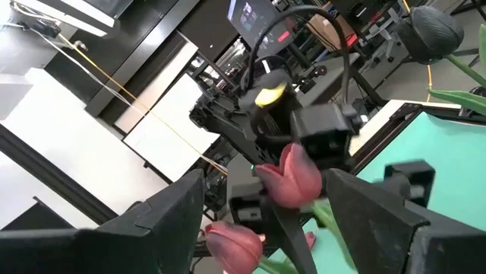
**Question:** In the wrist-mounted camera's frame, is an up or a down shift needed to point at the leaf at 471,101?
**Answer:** up

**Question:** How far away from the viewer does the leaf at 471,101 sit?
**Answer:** 181 mm

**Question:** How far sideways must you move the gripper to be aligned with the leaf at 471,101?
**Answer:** right by 155 mm

